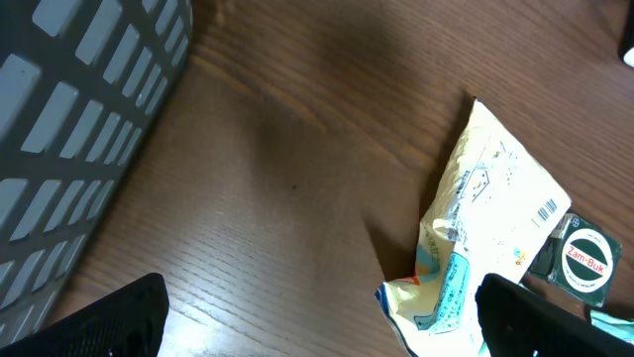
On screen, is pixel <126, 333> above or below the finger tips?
Below
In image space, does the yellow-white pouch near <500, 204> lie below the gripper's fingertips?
No
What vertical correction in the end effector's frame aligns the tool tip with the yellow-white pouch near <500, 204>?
Down by 0.056 m
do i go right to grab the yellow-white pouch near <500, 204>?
Yes
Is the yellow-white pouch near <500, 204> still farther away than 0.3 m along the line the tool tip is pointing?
No
